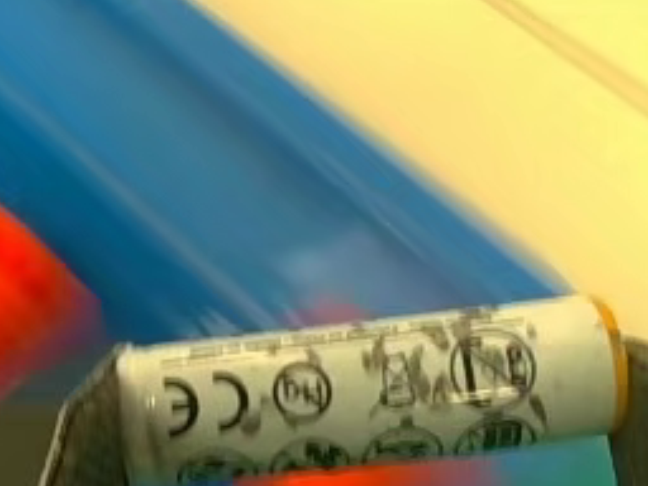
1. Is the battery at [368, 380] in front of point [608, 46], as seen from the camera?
yes
